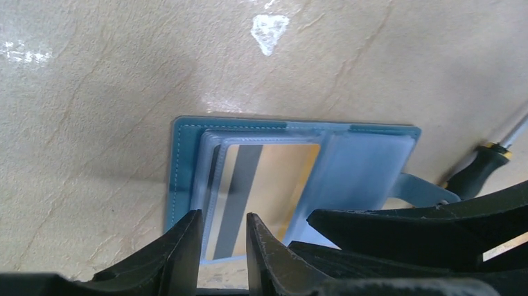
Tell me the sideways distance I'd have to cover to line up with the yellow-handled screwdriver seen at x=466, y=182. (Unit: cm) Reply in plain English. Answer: To line the gripper up with the yellow-handled screwdriver, it needs to move 18.6cm to the right.
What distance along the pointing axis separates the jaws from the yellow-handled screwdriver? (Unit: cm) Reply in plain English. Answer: Along the gripper's pointing direction, the yellow-handled screwdriver lies ahead of the fingertips by 6.4cm.
